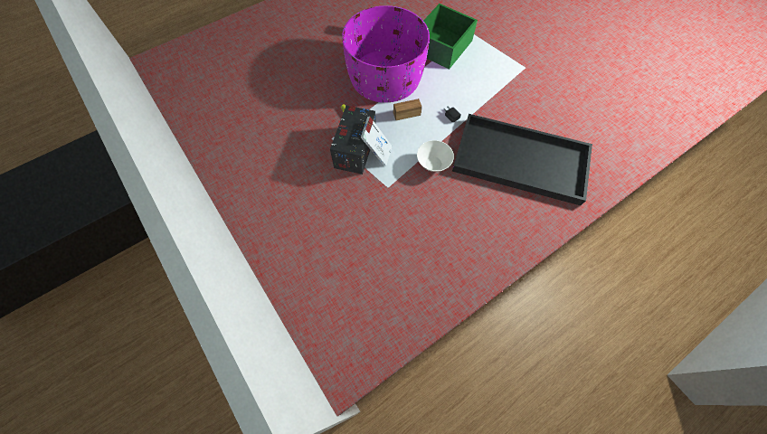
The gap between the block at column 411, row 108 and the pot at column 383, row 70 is 3 centimeters.
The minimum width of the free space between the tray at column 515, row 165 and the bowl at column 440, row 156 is 1 centimeter.
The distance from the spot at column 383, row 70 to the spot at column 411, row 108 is 13 centimeters.
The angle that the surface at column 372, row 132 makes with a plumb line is 29°.
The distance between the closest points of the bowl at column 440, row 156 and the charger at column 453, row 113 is 10 centimeters.
